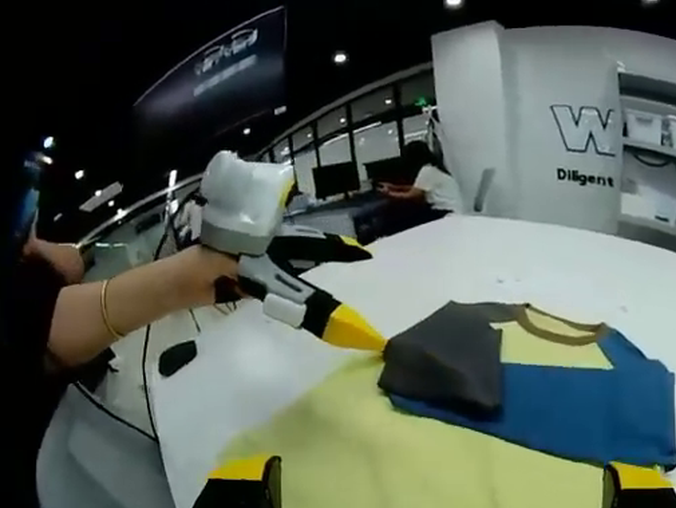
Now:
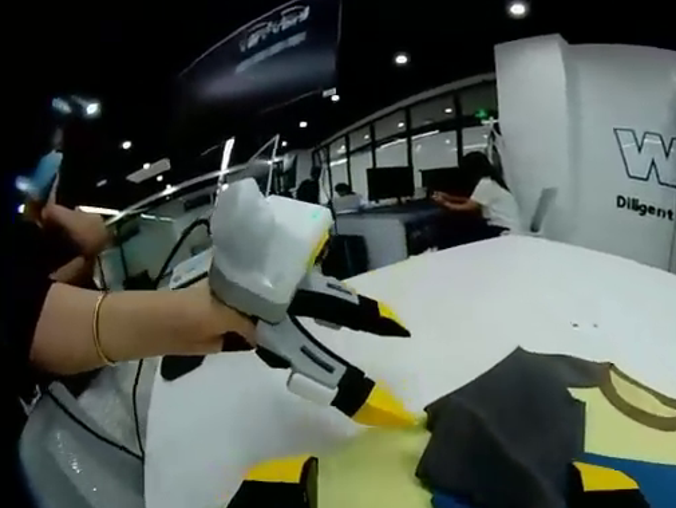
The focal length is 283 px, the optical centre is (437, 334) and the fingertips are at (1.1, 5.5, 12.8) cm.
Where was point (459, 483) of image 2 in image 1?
[410, 387]
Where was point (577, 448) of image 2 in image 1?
[496, 359]
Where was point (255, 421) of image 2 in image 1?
[251, 382]
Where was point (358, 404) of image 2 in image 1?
[325, 318]
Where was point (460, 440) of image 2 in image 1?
[408, 362]
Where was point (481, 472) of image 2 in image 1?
[424, 379]
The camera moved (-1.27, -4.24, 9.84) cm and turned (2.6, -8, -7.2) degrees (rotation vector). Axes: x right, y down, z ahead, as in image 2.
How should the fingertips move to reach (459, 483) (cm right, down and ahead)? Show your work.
Match in image 1: (410, 387)
Lens distortion: too large to triangulate
Estimated depth ≈ 18.6 cm
Right of the camera ≈ 1.6 cm
Down from the camera ≈ 10.9 cm
From the fingertips = (right, down, depth) − fingertips = (1.6, 10.9, 18.6) − (1.1, 5.5, 12.8) = (0.5, 5.4, 5.8) cm
Would closing now pinch that exact spot? no
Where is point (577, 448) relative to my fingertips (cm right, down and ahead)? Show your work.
Match in image 1: (496, 359)
Lens distortion: too large to triangulate
Estimated depth ≈ 20.1 cm
Right of the camera ≈ 11.6 cm
Down from the camera ≈ 9.5 cm
From the fingertips = (right, down, depth) − fingertips = (11.6, 9.5, 20.1) − (1.1, 5.5, 12.8) = (10.5, 4.0, 7.3) cm
Would closing now pinch that exact spot? no
